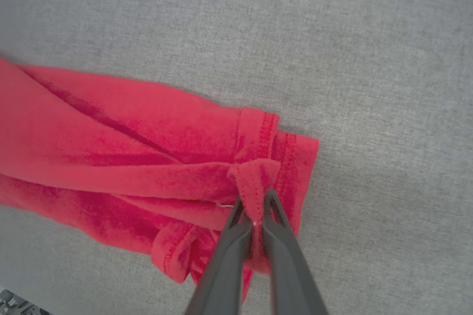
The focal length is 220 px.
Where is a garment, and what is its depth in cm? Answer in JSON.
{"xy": [104, 158], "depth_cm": 12.9}
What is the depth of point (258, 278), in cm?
13.7
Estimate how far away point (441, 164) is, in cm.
12.3
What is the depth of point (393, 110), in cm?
12.7
